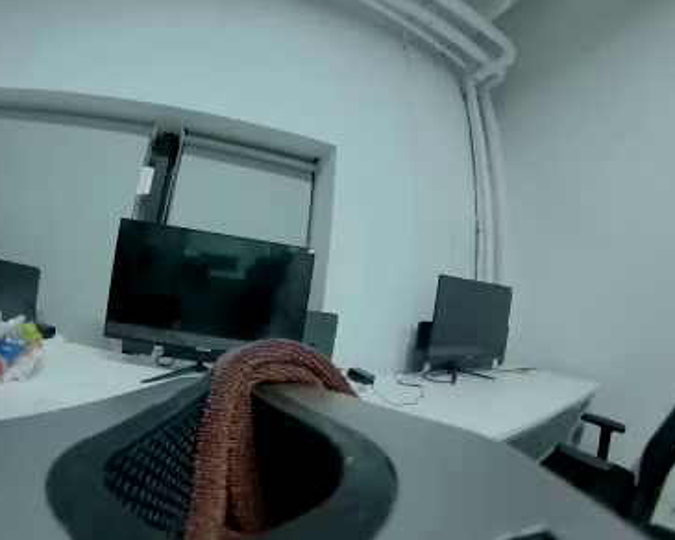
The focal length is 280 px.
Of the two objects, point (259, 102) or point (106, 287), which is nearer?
point (106, 287)

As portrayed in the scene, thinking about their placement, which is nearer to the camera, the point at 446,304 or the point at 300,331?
the point at 300,331

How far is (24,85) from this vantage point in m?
0.53

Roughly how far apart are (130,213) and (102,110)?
51.9cm

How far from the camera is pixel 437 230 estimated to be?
1.65m

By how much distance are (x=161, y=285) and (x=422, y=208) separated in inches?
54.42

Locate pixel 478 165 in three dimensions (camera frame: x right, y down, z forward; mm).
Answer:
(987, -669, 1879)

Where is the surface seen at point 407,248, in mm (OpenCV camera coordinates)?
(366, -106, 1516)

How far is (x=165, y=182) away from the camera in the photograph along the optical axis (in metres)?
1.08

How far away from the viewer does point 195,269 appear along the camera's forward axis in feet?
2.41

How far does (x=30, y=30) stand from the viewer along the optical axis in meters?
0.49

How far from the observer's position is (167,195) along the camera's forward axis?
106.8 centimetres

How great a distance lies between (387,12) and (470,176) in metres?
1.17

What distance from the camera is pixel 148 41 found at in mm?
828

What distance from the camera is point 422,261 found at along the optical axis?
1.57m

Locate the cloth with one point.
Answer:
(222, 476)

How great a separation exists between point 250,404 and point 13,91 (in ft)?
5.20
